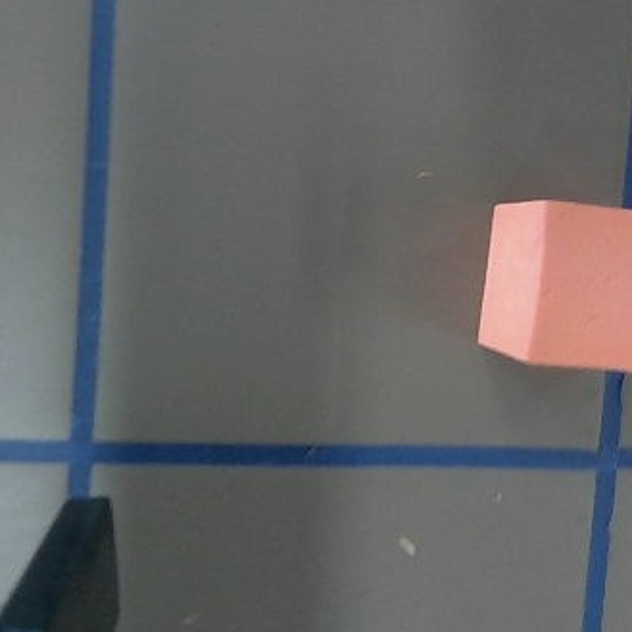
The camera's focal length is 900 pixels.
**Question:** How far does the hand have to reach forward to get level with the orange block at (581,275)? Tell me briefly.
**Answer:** About 19.4 cm along the axis.

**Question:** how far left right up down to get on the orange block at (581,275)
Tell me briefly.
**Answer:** Just 8.6 cm right and 0.9 cm up.

